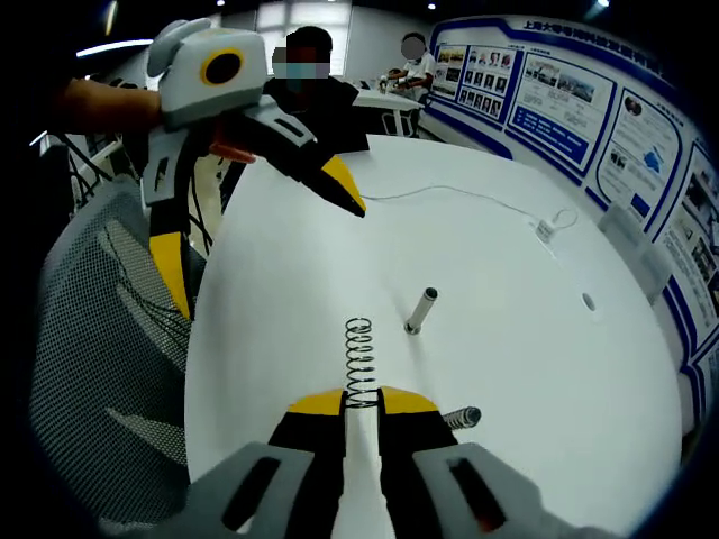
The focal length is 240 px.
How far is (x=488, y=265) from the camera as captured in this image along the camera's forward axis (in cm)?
30.4

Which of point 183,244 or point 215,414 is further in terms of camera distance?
point 215,414

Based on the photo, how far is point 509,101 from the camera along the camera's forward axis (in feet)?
5.762

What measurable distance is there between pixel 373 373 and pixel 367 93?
256.0 cm

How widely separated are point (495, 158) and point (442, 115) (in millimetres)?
3438

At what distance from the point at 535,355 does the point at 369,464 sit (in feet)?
0.717

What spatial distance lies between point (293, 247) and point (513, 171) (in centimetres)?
83.3

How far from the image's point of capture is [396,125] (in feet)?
5.968

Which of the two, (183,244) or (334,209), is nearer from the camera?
(183,244)

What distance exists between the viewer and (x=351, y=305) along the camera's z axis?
9.34 inches

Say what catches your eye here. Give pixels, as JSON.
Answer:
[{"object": "spring", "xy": [360, 361]}]

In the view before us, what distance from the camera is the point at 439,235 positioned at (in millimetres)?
334

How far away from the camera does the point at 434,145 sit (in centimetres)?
66.7

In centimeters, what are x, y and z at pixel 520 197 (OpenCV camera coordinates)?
(42.5, -21.9, 51.0)

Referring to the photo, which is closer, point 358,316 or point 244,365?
point 244,365

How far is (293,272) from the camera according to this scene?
25.7 cm

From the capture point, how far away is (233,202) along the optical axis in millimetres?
339

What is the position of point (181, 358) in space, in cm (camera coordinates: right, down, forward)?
(-25.2, 11.2, 24.1)
